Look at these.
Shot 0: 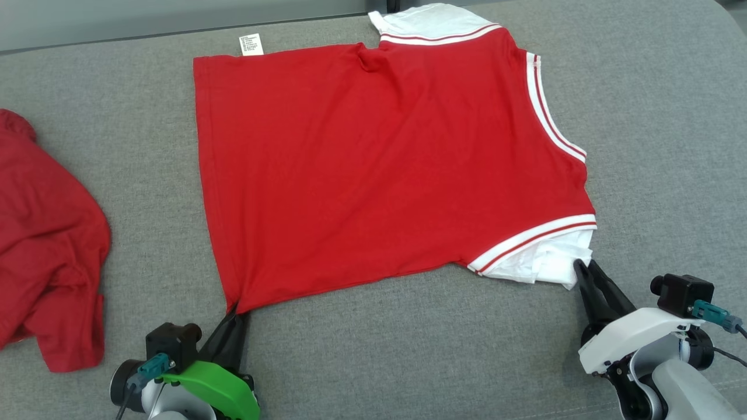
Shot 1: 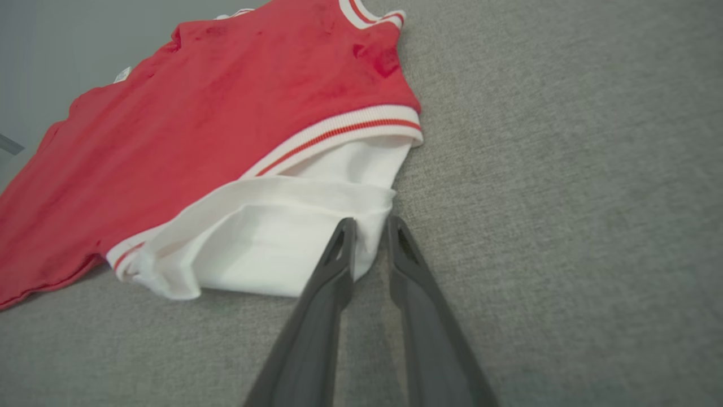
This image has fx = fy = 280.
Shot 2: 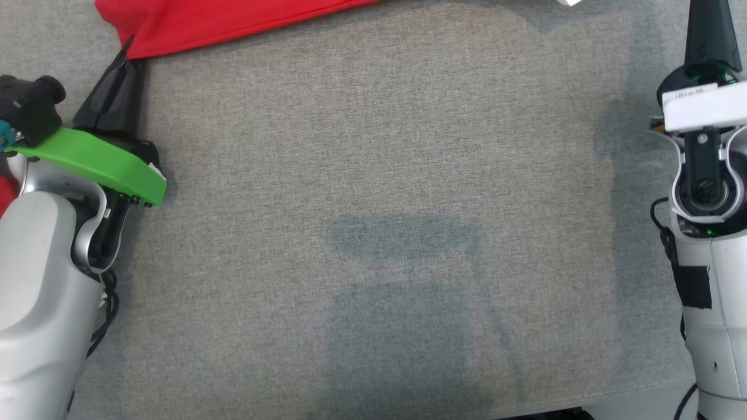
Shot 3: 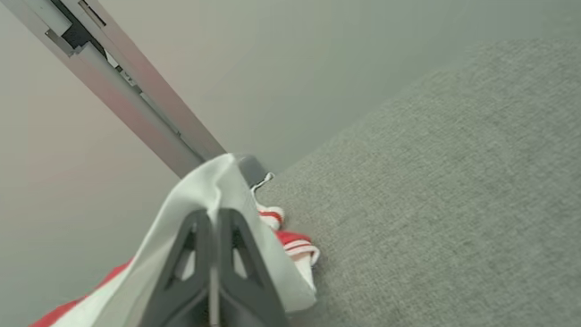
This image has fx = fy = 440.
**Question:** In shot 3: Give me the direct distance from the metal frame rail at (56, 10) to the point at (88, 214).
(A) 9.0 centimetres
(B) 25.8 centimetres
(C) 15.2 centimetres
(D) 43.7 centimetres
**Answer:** (B) 25.8 centimetres

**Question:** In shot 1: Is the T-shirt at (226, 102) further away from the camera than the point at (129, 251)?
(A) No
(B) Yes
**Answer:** (B) Yes

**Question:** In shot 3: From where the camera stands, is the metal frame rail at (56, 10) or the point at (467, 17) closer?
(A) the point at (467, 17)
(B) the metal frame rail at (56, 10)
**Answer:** (B) the metal frame rail at (56, 10)

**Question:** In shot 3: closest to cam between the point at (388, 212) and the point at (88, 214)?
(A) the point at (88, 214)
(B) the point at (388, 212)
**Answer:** (B) the point at (388, 212)

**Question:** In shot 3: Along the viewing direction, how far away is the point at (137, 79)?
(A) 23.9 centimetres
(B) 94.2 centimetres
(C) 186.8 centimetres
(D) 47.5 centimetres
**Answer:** (D) 47.5 centimetres

